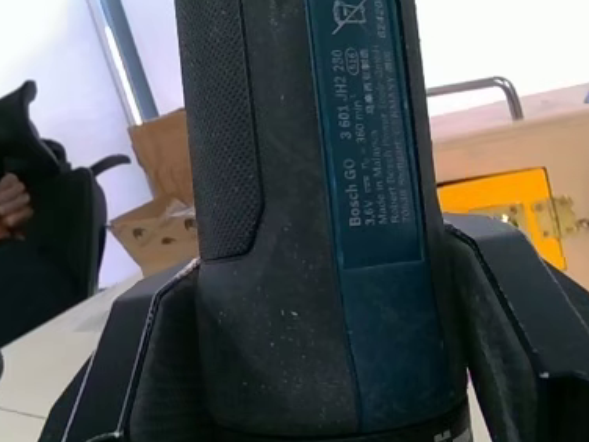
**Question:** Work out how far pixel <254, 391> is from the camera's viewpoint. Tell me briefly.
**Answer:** The camera is 8 cm from pixel <254, 391>.

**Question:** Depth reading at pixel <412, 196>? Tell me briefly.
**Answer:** 8 cm or so.

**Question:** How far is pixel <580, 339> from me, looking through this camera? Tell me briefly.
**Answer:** The camera is 6 cm from pixel <580, 339>.

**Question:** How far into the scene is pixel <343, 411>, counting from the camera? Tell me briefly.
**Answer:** Approximately 7 cm.

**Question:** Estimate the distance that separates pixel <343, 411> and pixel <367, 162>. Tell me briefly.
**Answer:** Around 3 cm, point to point.

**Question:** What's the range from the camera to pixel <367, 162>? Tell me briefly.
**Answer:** Approximately 8 cm.

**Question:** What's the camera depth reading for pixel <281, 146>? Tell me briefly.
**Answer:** Around 8 cm.

